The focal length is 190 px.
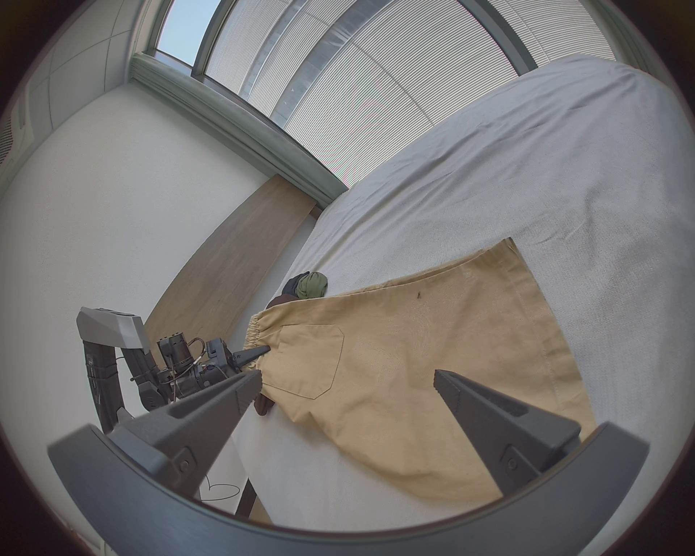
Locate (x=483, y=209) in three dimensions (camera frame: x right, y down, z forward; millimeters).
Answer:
(214, -108, 245)

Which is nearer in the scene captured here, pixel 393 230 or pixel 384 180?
pixel 393 230

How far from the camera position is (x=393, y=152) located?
1047 mm

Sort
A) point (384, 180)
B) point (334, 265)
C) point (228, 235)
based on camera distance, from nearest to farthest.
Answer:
1. point (334, 265)
2. point (384, 180)
3. point (228, 235)

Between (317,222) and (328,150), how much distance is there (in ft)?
1.682

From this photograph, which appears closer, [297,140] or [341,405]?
[341,405]

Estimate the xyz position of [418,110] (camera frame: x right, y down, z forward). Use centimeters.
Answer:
(40.3, -94.7, 79.9)

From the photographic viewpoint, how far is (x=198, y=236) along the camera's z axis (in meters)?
0.879

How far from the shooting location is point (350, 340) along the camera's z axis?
0.269 meters

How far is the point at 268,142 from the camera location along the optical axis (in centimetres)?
103.0

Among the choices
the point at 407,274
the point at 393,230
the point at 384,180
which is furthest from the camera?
the point at 384,180

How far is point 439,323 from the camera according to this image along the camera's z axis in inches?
8.04

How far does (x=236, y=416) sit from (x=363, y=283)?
34.3 centimetres

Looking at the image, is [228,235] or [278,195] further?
[278,195]

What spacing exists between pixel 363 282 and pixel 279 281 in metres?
0.821

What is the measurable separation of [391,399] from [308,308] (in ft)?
0.661

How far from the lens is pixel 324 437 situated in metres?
0.221

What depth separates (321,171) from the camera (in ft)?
3.918

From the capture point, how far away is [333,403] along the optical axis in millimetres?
202

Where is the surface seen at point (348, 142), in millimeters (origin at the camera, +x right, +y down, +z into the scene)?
(6, -886, 1070)

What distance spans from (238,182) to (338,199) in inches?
28.80

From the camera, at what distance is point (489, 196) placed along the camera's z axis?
0.246 m

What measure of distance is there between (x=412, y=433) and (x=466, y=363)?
0.282 feet
